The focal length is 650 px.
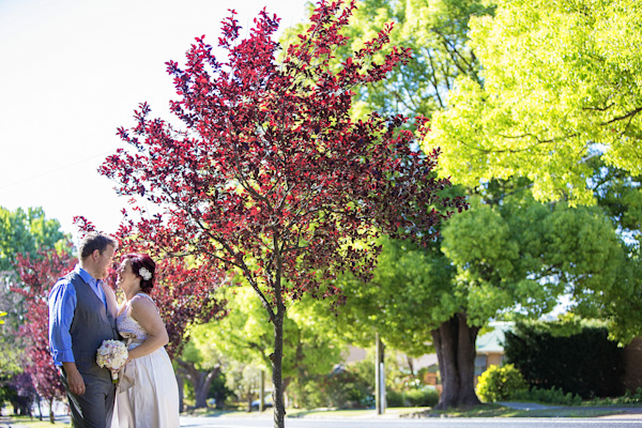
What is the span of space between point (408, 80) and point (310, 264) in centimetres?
1647

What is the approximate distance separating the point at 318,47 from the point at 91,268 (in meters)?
2.90

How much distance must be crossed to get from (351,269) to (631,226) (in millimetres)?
16439

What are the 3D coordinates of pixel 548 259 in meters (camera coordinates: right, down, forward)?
(6.41, 1.28, 18.38)

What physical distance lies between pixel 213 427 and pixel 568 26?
15.4 m

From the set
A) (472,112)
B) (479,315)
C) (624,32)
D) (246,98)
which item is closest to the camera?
(246,98)

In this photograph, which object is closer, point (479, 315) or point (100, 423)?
point (100, 423)

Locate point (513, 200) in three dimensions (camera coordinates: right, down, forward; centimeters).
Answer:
(592, -41, 2009)

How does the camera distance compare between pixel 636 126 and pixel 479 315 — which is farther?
pixel 479 315

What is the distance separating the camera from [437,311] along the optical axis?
61.9ft

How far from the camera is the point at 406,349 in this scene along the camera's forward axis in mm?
24703

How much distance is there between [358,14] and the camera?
2338cm

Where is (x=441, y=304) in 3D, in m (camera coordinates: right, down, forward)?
(3.58, 2.69, 19.38)

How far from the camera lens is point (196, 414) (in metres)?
37.6

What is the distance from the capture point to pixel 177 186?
619 centimetres

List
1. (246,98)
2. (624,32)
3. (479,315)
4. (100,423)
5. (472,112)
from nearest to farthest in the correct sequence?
(100,423)
(246,98)
(624,32)
(472,112)
(479,315)

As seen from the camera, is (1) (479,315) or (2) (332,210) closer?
(2) (332,210)

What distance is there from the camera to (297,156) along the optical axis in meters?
6.04

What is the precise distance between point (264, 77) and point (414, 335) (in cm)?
1841

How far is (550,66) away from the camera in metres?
10.1

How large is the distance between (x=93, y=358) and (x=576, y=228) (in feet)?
52.1

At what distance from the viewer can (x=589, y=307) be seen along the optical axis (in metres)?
18.7

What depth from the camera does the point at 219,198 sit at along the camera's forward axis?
618 centimetres
